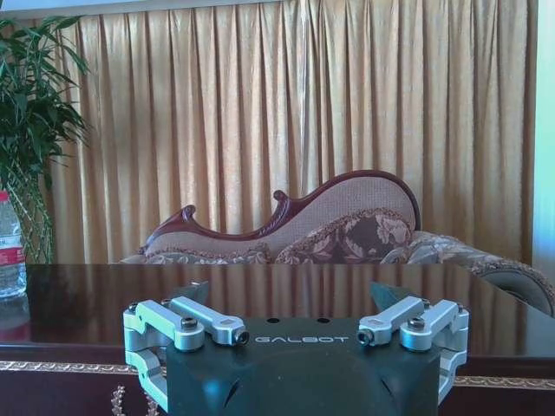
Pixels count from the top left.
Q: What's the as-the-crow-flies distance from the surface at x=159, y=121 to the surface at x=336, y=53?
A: about 1.4 meters
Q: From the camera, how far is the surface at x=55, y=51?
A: about 2.6 meters
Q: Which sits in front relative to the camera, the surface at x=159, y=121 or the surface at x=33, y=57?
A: the surface at x=33, y=57
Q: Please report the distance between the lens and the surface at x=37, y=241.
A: about 2.1 meters
